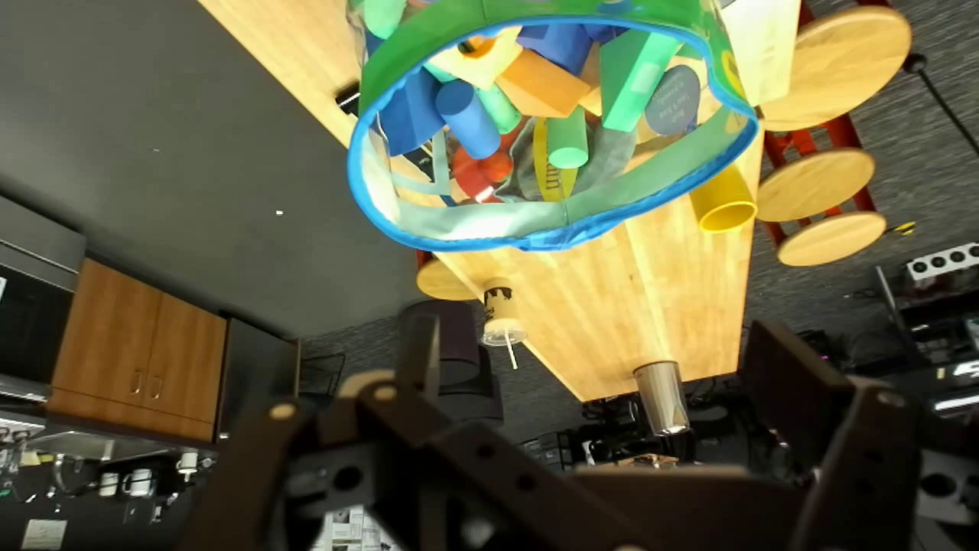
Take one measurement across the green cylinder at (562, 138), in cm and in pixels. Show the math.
True span ~ 4.0 cm
Opposite edges: (546, 140), (587, 136)
Apparent span = sqrt((587 - 546)**2 + (140 - 136)**2) = 41 px
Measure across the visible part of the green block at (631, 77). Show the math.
True span ~ 5.5 cm
Opposite edges: (600, 61), (654, 90)
Apparent span = sqrt((654 - 600)**2 + (90 - 61)**2) = 61 px
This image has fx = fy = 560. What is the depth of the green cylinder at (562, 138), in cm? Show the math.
Distance = focal length * true span / apparent span = 560 * 4.0 / 41 = 54.6 cm
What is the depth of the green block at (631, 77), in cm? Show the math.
Distance = focal length * true span / apparent span = 560 * 5.5 / 61 = 50.5 cm
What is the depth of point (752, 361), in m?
0.156
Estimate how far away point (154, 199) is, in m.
2.474
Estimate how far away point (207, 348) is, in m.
3.216
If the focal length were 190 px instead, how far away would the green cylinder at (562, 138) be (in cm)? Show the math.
Distance = focal length * true span / apparent span = 190 * 4.0 / 41 = 18.5 cm
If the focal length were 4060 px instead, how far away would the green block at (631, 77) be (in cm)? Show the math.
Distance = focal length * true span / apparent span = 4060 * 5.5 / 61 = 366.1 cm
